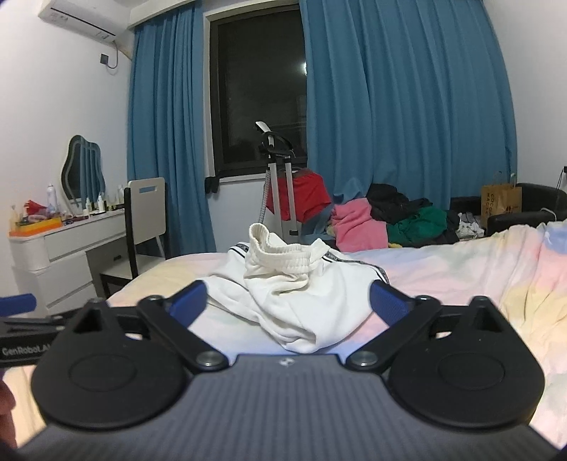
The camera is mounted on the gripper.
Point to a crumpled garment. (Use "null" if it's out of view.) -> (301, 283)
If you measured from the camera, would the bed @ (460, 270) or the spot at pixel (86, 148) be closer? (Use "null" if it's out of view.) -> the bed @ (460, 270)
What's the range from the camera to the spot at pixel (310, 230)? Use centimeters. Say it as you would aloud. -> one hundred sixty-five centimetres
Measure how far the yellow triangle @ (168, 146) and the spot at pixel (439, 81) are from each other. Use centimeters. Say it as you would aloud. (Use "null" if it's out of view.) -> null
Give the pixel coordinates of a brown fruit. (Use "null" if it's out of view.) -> null
